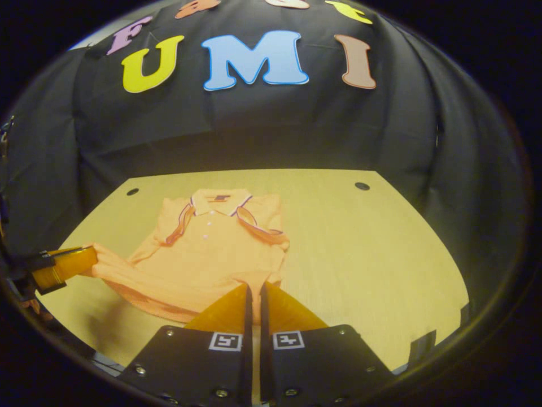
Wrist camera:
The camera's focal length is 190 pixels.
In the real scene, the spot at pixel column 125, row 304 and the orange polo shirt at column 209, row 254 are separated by two hundred six millimetres, point to point.
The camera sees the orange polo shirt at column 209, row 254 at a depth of three hundred seventeen millimetres.
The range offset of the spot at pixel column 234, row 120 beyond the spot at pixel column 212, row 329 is four hundred eighty-four millimetres.
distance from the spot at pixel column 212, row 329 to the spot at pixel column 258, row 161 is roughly six hundred twenty millimetres
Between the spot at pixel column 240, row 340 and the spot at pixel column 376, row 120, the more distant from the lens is the spot at pixel column 376, row 120.
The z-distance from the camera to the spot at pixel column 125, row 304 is one hundred eighty-six millimetres.
